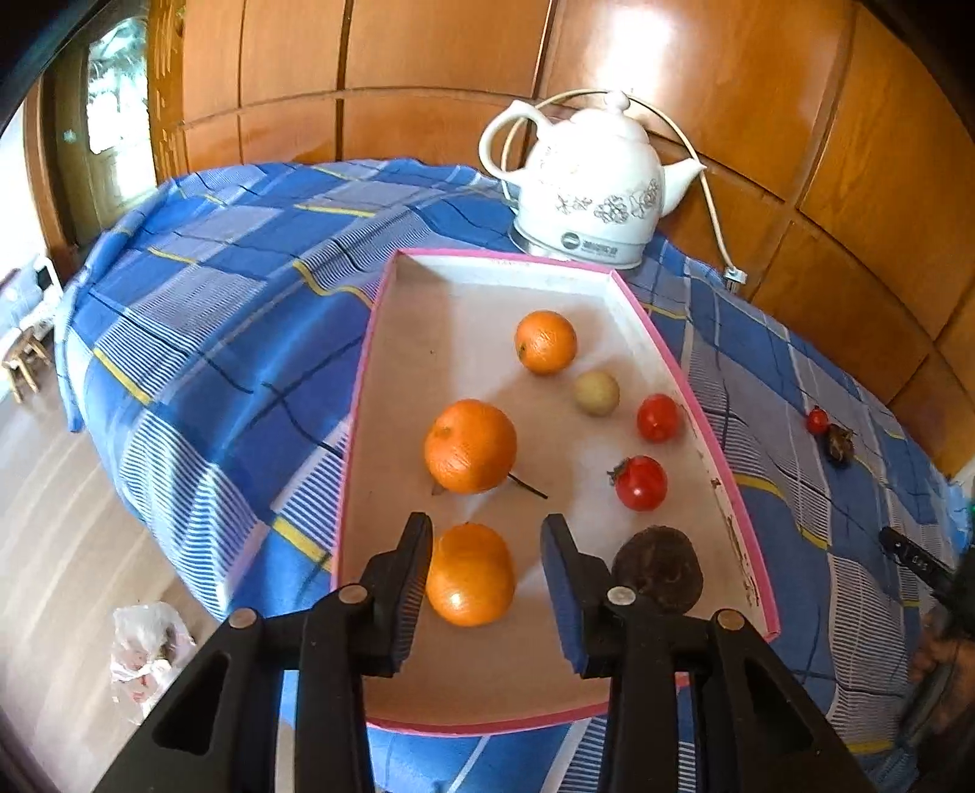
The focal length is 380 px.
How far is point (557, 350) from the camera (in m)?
0.213
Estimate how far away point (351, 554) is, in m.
0.137
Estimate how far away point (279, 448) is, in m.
0.169
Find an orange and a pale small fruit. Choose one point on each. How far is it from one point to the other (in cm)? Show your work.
Orange: pixel (470, 574), depth: about 12.3 cm
Pale small fruit: pixel (598, 393), depth: about 20.6 cm
Offset across the image: about 9.9 cm
Depth offset = 20.6 - 12.3 = 8.3 cm
Straight-line distance = sqrt(offset across the image^2 + depth offset^2) = sqrt(9.9^2 + 8.3^2) = 12.9 cm
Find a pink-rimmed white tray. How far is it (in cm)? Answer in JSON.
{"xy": [464, 305], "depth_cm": 27.4}
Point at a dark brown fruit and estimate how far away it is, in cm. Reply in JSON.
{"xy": [659, 568], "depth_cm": 13.5}
